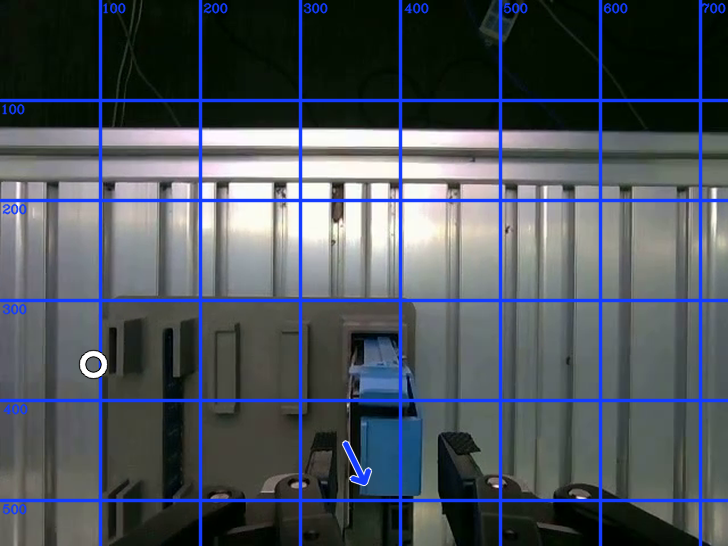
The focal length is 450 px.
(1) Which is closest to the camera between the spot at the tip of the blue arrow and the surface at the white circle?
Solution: The spot at the tip of the blue arrow.
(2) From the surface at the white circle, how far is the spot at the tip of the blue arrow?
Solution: Approximately 24.9 cm.
